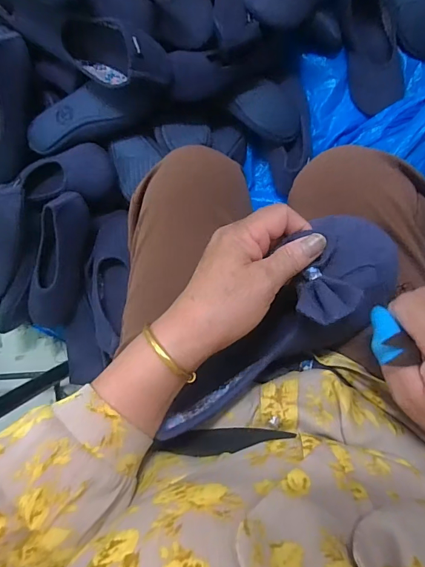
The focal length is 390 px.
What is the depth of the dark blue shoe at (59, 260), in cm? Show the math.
Opposite edges: (72, 191), (49, 328)
True span across the line of sight ≈ 25.4 cm
Apparent span = √((72 − 49)² + (328 − 191)²) = 139 px
Depth = focal length × true span ÷ apparent span = 390 × 25.4 ÷ 139 = 71.3 cm
